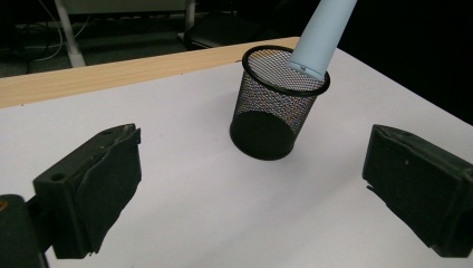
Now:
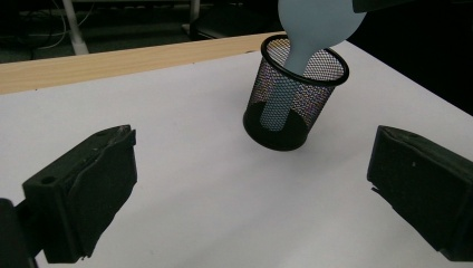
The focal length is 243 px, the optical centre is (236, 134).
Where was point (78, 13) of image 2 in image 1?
[74, 25]
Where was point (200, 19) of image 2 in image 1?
[193, 28]
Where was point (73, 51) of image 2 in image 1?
[69, 63]
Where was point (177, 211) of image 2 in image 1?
[161, 225]
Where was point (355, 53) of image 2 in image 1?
[345, 60]
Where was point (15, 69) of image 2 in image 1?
[3, 85]
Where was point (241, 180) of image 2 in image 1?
[227, 191]
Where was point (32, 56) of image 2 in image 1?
[29, 68]
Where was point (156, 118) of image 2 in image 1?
[143, 131]
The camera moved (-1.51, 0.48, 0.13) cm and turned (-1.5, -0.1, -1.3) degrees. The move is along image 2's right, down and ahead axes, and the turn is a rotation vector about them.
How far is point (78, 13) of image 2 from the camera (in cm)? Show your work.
Match in image 1: (74, 25)
Lens distortion: small
Without the rotation = (74, 25) rotated by (1.5, 0.1, 1.3) degrees = (75, 14)
Shift in x = 75 - 78 = -3 px, too small to triangulate
Estimated depth: about 161.2 cm
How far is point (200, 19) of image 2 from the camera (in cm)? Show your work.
Match in image 1: (193, 28)
Lens distortion: small
Without the rotation = (193, 28) rotated by (1.5, 0.1, 1.3) degrees = (195, 19)
Shift in x = 195 - 200 = -5 px, too small to triangulate
Estimated depth: about 100.9 cm
